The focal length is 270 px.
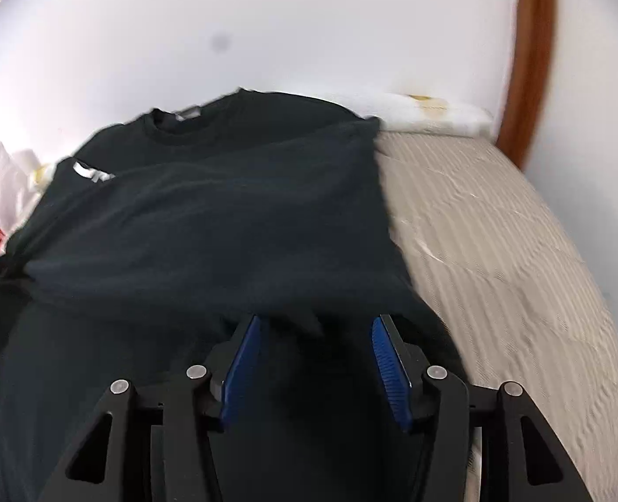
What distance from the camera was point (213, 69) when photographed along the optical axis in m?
0.33

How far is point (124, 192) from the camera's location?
215 mm

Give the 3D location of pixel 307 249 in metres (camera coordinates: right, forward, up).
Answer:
(-0.001, 0.154, 0.001)

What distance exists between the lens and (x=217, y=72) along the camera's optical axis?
33.7 cm

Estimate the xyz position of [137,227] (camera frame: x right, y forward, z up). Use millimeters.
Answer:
(-134, 181, 18)

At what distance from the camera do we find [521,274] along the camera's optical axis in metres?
0.15

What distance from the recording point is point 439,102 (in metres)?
0.33

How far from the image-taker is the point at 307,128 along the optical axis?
264mm

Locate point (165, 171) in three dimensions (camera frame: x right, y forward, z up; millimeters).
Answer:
(-142, 232, 78)

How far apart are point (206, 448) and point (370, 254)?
130 millimetres

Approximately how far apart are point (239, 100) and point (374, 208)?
0.779ft

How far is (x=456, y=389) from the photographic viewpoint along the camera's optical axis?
0.202ft

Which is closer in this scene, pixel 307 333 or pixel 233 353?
pixel 233 353

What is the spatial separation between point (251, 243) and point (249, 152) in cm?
12.9

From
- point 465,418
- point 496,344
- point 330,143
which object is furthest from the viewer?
point 330,143

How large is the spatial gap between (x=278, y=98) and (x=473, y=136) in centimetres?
26.8

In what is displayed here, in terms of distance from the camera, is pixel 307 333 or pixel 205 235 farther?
pixel 205 235

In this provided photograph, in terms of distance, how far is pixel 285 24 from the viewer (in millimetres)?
291

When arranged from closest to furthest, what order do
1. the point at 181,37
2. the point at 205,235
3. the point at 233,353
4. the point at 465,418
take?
1. the point at 465,418
2. the point at 233,353
3. the point at 205,235
4. the point at 181,37

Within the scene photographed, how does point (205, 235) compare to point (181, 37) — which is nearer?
point (205, 235)

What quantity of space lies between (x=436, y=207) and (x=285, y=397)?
0.18 m

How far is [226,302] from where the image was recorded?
131 mm

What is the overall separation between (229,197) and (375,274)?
118 mm
